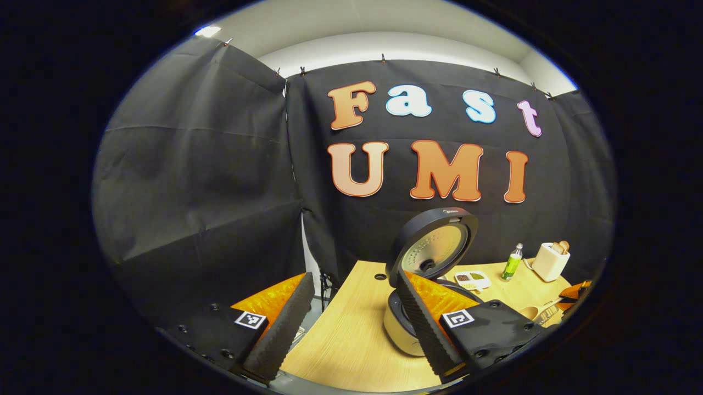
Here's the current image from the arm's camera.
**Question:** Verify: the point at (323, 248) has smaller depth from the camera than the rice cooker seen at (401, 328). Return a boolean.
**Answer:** false

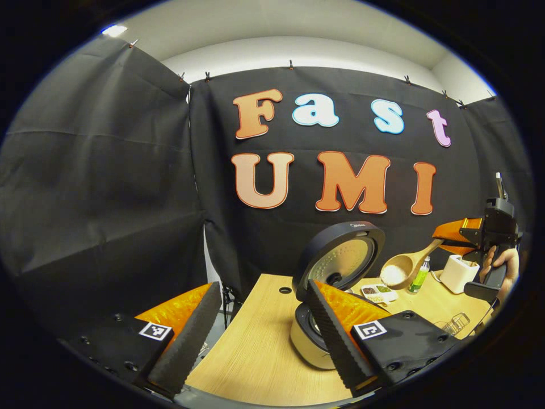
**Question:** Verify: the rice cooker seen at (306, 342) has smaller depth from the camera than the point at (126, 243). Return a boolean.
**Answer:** true

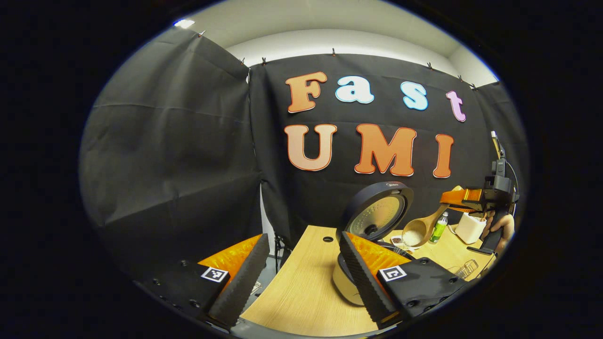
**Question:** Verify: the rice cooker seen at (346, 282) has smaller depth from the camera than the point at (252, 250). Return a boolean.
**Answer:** false

